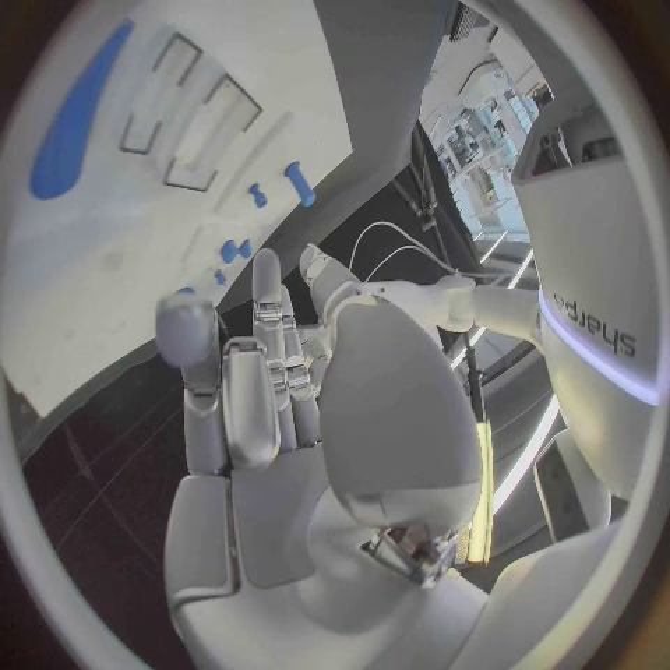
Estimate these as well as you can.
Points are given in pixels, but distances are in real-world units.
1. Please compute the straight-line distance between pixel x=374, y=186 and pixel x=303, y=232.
approx. 26.8 cm
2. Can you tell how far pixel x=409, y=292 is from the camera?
approx. 36.9 cm
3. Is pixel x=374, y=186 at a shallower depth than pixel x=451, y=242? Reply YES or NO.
YES
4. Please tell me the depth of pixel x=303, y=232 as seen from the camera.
approx. 45.1 cm
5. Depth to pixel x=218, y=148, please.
approx. 9.2 cm
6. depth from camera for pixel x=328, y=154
approx. 21.6 cm
